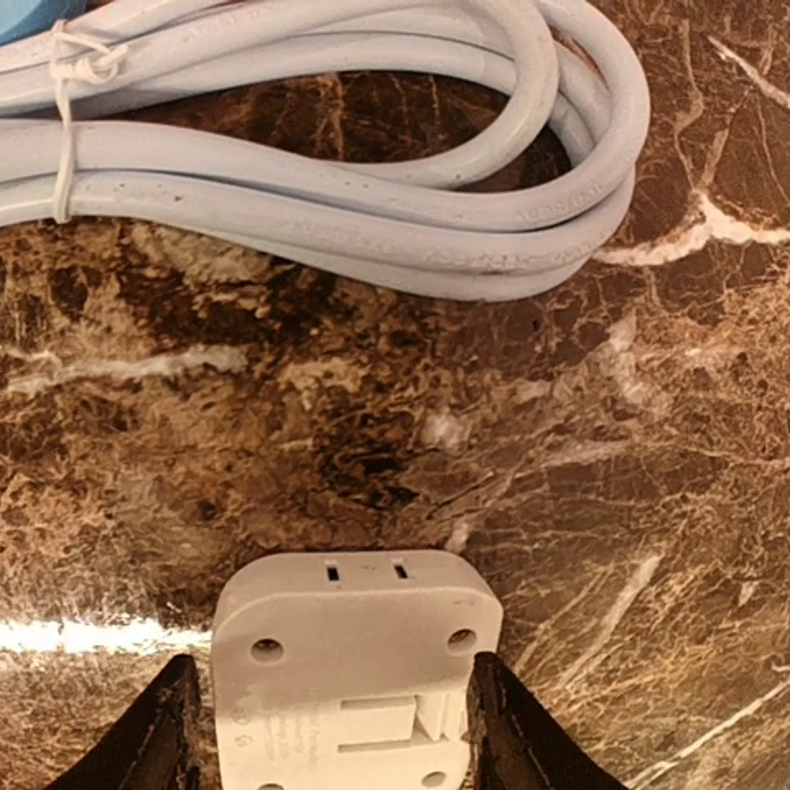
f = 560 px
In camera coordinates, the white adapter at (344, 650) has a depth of 9 cm.
